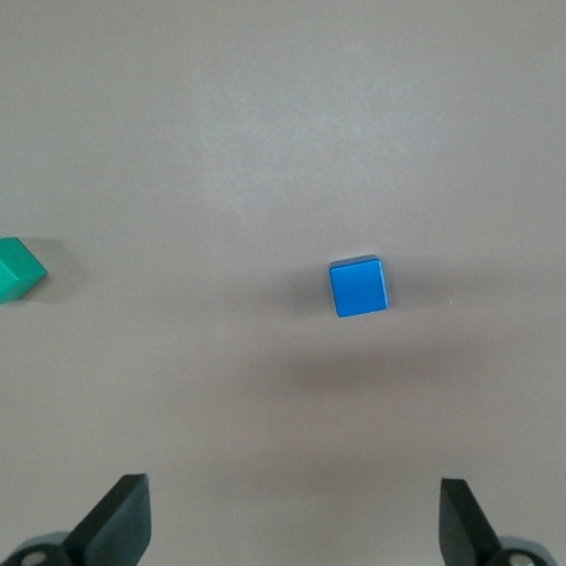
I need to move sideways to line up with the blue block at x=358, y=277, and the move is 39 mm right.
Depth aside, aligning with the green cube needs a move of 303 mm left and 62 mm up.
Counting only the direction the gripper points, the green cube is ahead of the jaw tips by 317 mm.
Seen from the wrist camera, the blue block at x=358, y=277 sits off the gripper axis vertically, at 53 mm up.
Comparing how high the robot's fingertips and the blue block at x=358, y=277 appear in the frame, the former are lower.
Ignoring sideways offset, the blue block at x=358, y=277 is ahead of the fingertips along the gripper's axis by 314 mm.
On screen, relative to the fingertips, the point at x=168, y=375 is higher.
